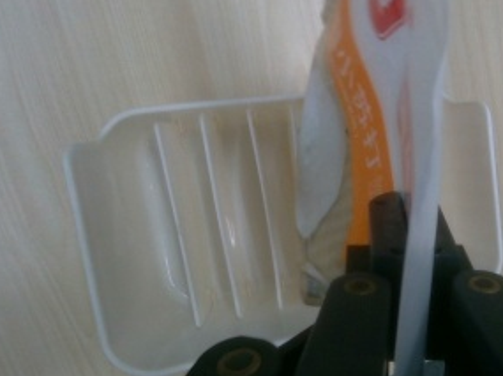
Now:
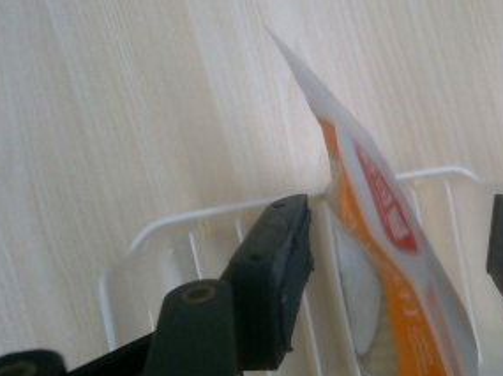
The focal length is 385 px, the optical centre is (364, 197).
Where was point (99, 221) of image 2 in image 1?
[78, 112]
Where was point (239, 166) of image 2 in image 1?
[214, 70]
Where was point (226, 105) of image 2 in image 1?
[202, 5]
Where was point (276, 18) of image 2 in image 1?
out of view
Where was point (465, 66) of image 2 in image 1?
out of view
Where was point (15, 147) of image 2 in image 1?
out of view
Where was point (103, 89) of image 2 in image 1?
out of view
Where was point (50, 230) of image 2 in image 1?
[32, 116]
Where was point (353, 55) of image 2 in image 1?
out of view
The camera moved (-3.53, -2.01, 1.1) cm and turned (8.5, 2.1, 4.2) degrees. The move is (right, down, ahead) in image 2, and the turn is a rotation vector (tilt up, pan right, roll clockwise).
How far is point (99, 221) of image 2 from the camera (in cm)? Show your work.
Match in image 1: (78, 112)
Lens distortion: small
With the camera's turn undone = (78, 112) rotated by (-8.5, -2.1, -4.2) degrees = (57, 191)
Parallax in x = 57 - 99 = -42 px
Pixels from centre = 57 - 364 = -307 px
Depth = (focal length · move right - pixels from centre · move ahead) / parallax = (385 · (-3.53) - (-307) · 1.1) / (-42) = (-1359.05 - (-337.7)) / (-42) = -1021.35 / (-42) = 24.3 cm
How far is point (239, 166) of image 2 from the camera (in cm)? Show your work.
Match in image 1: (214, 70)
Lens distortion: small
With the camera's turn undone = (214, 70) rotated by (-8.5, -2.1, -4.2) degrees = (196, 141)
Parallax in x = 196 - 239 = -43 px
Pixels from centre = 196 - 364 = -168 px
Depth = (focal length · move right - pixels from centre · move ahead) / parallax = (385 · (-3.53) - (-168) · 1.1) / (-43) = (-1359.05 - (-184.8)) / (-43) = -1174.25 / (-43) = 27.3 cm
